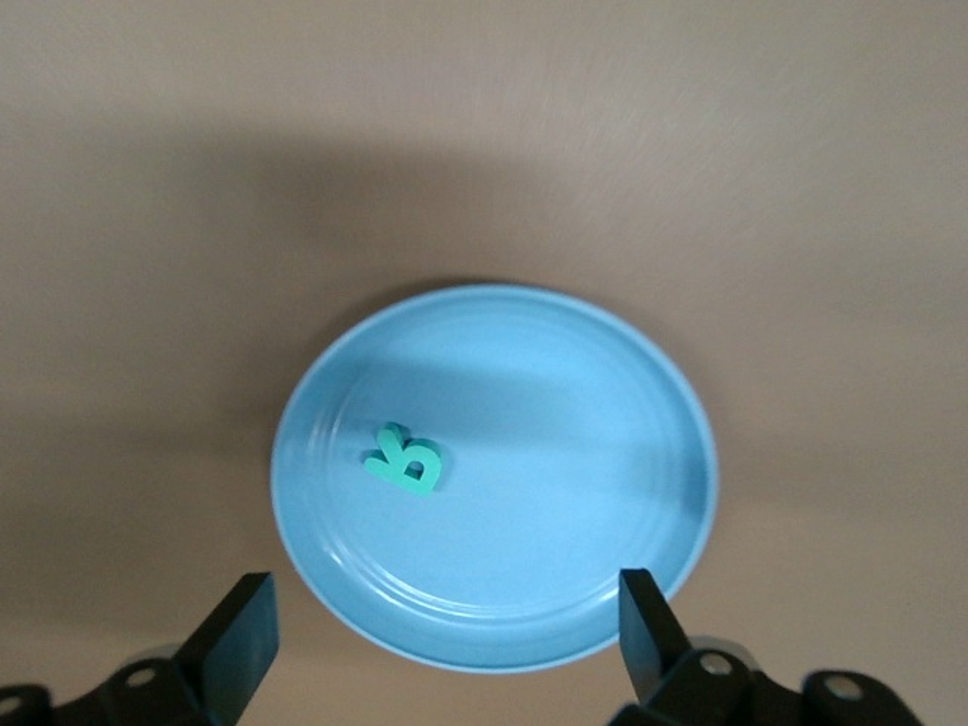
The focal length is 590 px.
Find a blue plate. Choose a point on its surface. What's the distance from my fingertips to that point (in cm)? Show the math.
Where the fingertips would meet: pixel (448, 578), depth ≈ 16.4 cm
Blue plate: pixel (605, 452), depth ≈ 27.3 cm
Ahead = object depth - fingertip depth = 27.3 - 16.4 = 10.9 cm
Right of the fingertips ≈ 6.6 cm
Down from the fingertips ≈ -1.9 cm
Distance = √(ahead² + right² + down²) = √(10.9² + 6.6² + (-1.9)²) = 12.9 cm
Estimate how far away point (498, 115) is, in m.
0.233
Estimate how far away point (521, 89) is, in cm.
23.0
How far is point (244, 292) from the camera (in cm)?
25.6
